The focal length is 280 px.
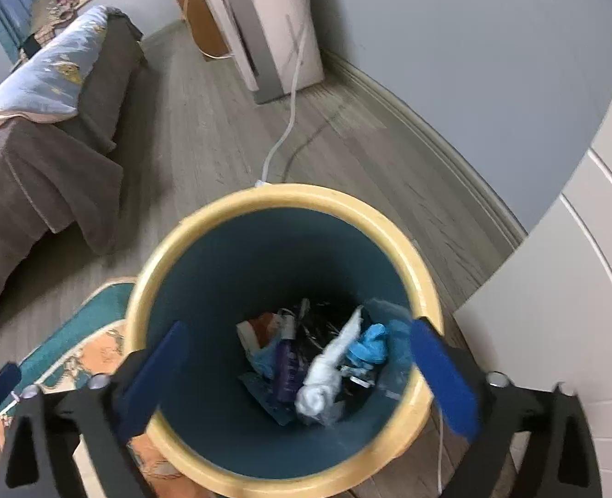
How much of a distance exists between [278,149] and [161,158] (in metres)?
0.40

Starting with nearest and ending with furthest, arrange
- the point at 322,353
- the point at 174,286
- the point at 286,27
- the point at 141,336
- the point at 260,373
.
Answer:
1. the point at 141,336
2. the point at 174,286
3. the point at 322,353
4. the point at 260,373
5. the point at 286,27

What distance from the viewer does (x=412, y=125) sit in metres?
0.55

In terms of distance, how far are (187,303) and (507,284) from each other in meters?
0.33

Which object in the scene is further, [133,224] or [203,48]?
[203,48]

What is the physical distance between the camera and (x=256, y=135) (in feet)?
2.34

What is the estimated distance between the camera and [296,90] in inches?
30.93

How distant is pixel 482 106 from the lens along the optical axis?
1.113ft

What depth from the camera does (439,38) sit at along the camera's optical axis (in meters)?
0.33

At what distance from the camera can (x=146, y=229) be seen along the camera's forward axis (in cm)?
64.1

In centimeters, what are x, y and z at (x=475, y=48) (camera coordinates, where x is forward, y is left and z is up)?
(27.6, -24.9, 28.8)

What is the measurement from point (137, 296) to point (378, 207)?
1.460 ft

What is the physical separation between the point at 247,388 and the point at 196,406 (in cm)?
12.4

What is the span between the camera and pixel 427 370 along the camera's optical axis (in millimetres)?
90

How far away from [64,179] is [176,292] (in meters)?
0.55

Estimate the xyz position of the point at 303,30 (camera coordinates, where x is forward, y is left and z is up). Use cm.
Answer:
(61.9, 0.3, 61.2)

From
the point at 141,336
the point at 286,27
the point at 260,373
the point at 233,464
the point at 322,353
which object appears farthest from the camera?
the point at 286,27

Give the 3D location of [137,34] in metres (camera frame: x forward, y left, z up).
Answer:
(1.329, 1.217, 1.564)

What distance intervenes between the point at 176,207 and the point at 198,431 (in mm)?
570

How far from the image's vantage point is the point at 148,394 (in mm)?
70

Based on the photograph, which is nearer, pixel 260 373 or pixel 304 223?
pixel 304 223

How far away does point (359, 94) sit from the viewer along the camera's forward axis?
0.71 meters

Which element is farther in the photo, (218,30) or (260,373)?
(218,30)
